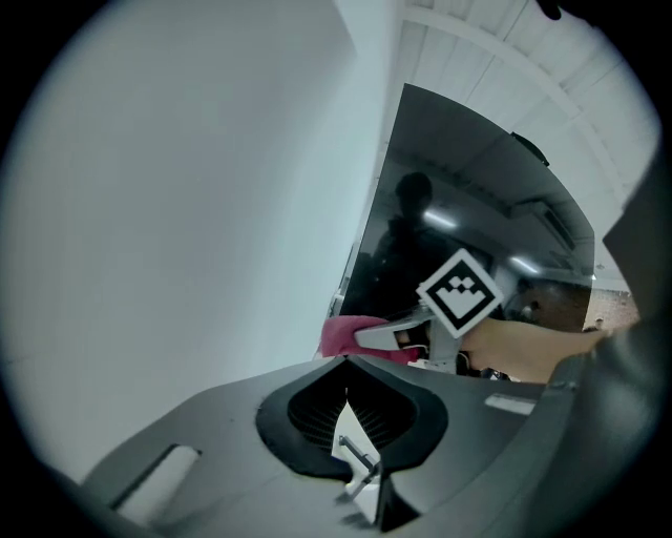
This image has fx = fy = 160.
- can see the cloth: True
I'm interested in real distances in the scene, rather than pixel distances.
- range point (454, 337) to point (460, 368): 5.6 cm
